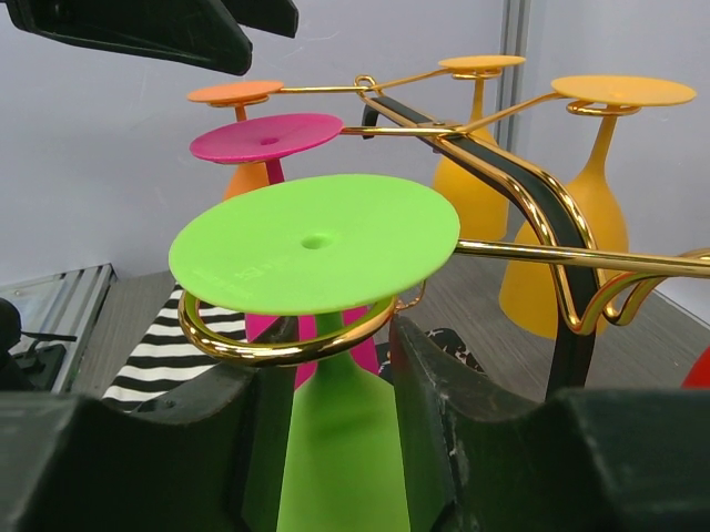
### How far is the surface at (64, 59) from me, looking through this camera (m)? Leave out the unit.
0.583

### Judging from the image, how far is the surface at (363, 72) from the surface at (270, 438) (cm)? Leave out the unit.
67.3

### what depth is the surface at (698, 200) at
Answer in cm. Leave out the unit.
47.5

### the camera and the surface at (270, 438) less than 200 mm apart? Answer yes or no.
yes

